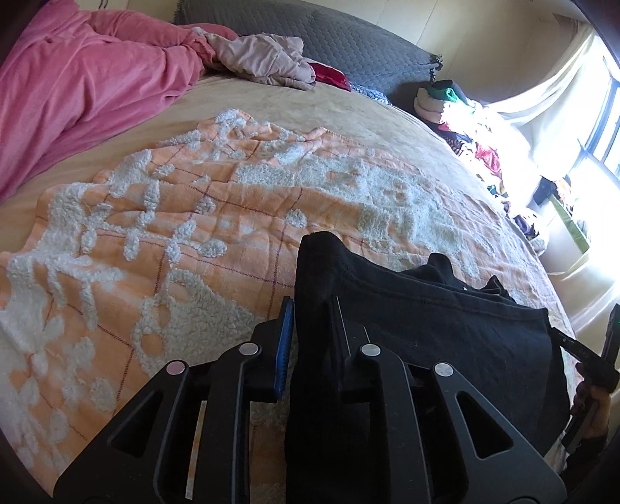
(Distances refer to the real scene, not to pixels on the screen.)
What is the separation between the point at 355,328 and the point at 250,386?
48mm

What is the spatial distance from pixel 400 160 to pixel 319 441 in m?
0.531

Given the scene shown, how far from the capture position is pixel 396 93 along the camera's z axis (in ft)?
4.978

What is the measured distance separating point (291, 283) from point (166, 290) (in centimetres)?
8.7

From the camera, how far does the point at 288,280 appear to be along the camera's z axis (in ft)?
0.565

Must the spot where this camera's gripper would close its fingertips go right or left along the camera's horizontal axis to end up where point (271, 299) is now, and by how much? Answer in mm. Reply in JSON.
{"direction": "left", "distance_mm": 25}

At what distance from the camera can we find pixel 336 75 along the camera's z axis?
1186mm

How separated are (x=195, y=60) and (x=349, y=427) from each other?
0.888 m

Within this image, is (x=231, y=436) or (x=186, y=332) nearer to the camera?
(x=231, y=436)

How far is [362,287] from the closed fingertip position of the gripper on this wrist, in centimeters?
3.8

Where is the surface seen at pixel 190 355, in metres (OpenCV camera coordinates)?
(-0.067, 0.062, 0.114)

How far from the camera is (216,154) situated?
25.0 centimetres

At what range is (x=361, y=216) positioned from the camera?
251 mm

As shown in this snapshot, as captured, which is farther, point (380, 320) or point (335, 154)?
point (335, 154)

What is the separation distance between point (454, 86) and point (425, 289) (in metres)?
1.818

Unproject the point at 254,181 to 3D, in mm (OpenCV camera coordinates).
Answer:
(-57, -69, 240)

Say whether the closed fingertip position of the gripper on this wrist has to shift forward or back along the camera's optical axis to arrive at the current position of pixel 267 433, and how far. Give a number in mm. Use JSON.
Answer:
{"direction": "back", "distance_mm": 31}

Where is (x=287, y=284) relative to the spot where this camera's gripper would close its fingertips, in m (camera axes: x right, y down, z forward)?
(-0.015, -0.008, 0.039)

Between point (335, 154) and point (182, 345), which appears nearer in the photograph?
point (182, 345)

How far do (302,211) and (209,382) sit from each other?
0.185m

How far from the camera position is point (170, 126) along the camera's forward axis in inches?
12.34

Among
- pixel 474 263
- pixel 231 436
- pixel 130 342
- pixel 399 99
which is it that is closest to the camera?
pixel 231 436

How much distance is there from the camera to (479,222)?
1.415ft

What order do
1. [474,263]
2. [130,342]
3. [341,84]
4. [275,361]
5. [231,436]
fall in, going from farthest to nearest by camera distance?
[341,84]
[474,263]
[130,342]
[275,361]
[231,436]

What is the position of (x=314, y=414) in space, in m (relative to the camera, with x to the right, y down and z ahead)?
(0.003, 0.084, 0.099)

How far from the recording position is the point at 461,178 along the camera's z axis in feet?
2.151

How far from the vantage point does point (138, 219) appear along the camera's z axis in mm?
151
